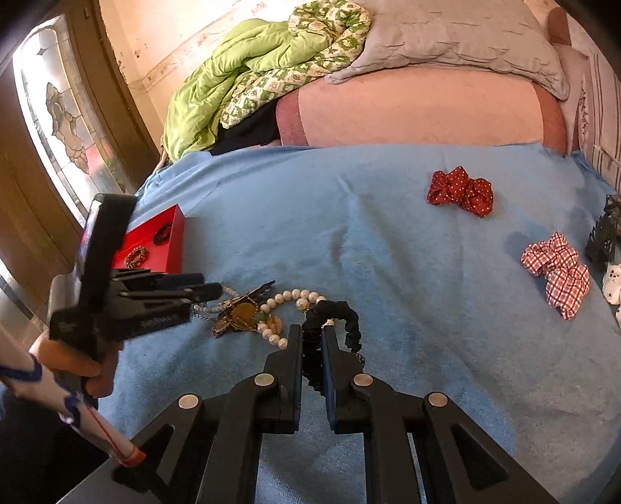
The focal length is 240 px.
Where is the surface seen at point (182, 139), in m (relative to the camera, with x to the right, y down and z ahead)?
(-0.425, -0.386, 0.672)

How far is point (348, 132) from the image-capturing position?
547 mm

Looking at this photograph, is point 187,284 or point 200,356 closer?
point 200,356

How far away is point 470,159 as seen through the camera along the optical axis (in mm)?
361

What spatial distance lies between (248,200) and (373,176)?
0.224 meters

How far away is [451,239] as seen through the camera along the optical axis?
0.235m

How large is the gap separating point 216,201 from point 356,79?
441mm

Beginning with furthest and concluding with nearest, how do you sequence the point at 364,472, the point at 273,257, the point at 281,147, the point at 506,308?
the point at 281,147
the point at 273,257
the point at 506,308
the point at 364,472

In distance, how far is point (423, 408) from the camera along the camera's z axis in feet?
0.199

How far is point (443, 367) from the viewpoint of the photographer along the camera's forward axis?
0.142 metres

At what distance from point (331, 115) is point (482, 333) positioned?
0.567 meters

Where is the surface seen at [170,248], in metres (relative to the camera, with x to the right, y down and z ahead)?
(-0.205, -0.008, 0.317)

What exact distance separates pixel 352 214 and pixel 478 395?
252mm

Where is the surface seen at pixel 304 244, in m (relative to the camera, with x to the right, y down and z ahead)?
(-0.007, -0.009, 0.292)

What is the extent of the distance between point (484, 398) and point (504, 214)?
0.236 metres

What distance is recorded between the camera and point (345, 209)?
32.5 cm

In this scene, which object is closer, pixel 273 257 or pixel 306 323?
pixel 306 323

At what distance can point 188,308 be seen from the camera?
0.578ft

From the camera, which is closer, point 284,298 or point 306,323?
point 306,323

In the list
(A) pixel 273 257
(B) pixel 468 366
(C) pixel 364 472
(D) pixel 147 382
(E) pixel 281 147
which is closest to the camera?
(C) pixel 364 472

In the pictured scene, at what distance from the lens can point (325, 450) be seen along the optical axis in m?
0.120

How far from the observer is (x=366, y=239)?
0.270m

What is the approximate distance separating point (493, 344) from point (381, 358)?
3.71 inches
